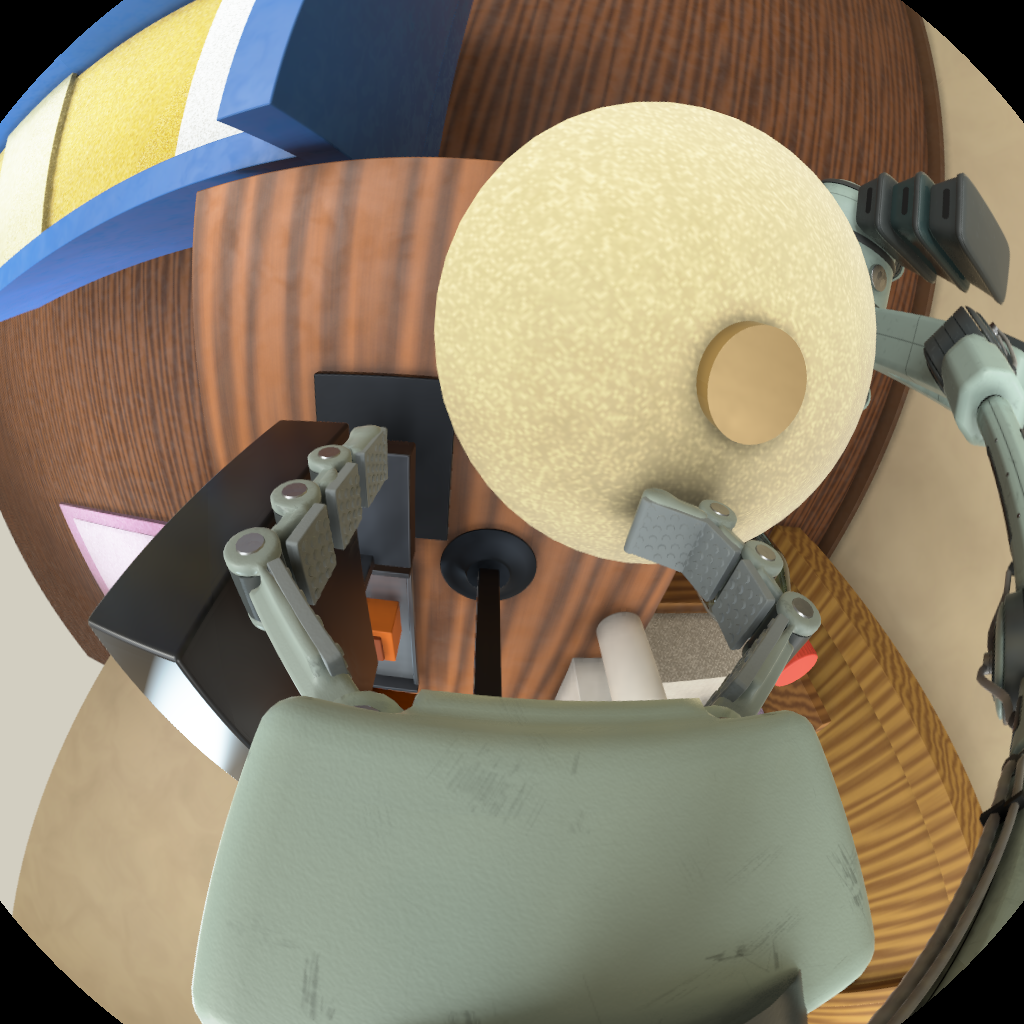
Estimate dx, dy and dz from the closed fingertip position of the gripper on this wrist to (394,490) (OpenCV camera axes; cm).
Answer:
(-9.7, -0.1, 13.8)

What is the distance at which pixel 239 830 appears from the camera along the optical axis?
0.91 inches

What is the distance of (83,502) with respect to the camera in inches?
47.12

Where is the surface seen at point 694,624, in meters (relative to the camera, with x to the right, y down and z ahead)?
(0.625, 0.385, 1.189)

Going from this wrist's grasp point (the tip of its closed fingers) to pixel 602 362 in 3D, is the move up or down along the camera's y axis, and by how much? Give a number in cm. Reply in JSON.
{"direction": "up", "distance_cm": 2.8}

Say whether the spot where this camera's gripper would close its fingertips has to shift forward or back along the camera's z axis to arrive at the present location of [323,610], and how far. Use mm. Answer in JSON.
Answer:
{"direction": "forward", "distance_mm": 20}

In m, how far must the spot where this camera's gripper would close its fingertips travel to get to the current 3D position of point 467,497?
0.266

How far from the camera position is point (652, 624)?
3.852 feet

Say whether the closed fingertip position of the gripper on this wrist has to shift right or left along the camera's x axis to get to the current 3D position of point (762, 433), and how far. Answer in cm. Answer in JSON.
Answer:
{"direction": "right", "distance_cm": 7.6}

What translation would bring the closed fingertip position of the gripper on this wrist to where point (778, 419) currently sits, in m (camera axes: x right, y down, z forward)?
(0.082, -0.015, -0.044)

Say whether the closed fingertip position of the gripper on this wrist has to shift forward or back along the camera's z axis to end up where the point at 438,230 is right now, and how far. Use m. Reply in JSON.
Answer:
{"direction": "forward", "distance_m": 0.114}

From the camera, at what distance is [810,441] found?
11.7 centimetres

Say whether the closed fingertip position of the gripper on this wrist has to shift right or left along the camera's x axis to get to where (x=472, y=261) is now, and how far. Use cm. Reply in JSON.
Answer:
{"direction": "left", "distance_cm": 2.0}

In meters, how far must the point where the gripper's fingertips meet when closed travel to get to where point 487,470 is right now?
0.018

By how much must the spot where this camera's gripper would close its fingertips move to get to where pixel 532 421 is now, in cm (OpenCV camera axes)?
(0.0, -1.5, -2.1)

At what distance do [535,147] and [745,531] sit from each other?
18.1 cm

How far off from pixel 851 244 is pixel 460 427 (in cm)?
18.8

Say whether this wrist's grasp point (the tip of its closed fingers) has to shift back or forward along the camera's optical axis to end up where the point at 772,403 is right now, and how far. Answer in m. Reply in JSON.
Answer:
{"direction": "back", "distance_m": 0.047}

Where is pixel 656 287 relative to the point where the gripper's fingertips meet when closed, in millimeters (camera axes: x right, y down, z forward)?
(34, -48, -57)

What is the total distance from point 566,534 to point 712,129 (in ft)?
0.584
